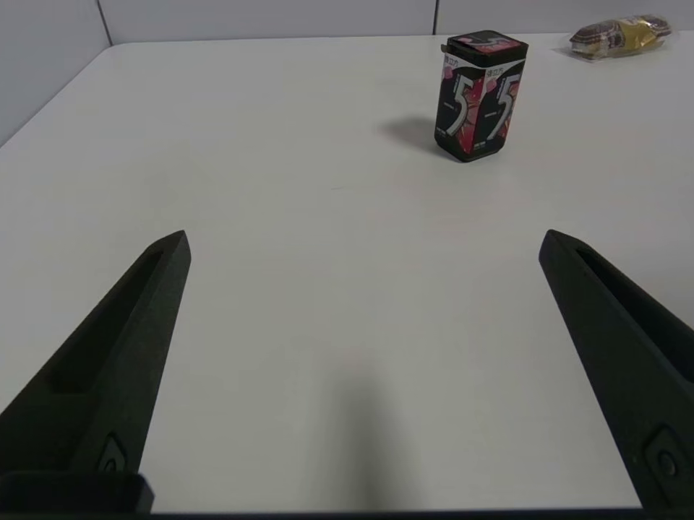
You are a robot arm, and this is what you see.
How distant is the surface at (x=172, y=131) from the surface at (x=36, y=216)?
(A) 0.321 metres
(B) 0.146 metres
(B)
what depth is the surface at (x=172, y=131) at
(A) 0.240 metres
(B) 0.435 metres
(B)
I'd like to know the distance between the surface at (x=693, y=305) and the surface at (x=240, y=45).
(A) 1.144 metres
(B) 0.576 metres
(C) 2.272 metres
(B)
Using depth, how far is the surface at (x=108, y=500) from the surface at (x=325, y=478)?
(A) 0.103 metres
(B) 0.158 metres
(B)
Guess how far the surface at (x=108, y=500) is from the lens.
(A) 0.039 metres
(B) 0.065 metres
(B)
Find the distance between the surface at (x=152, y=185) and the camera.
(A) 0.082 metres
(B) 0.370 metres
(C) 0.174 metres
(B)
Give me the range from the camera to the surface at (x=36, y=216).
(A) 0.344 metres
(B) 0.163 metres
(A)
